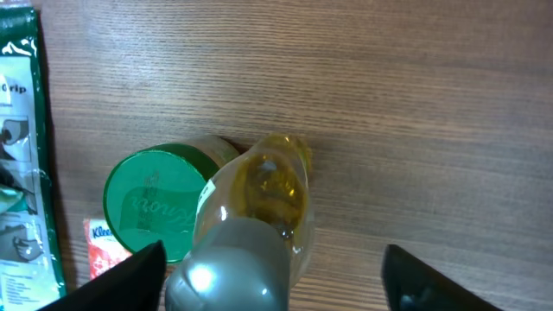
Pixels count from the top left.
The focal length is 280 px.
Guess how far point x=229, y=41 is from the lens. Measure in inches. 8.6 inches
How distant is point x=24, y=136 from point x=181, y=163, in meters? 0.187 meters
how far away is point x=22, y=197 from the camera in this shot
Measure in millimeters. 243 millimeters
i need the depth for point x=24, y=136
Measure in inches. 9.3 inches
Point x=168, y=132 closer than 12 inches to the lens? yes
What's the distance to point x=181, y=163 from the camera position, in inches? 5.8 inches
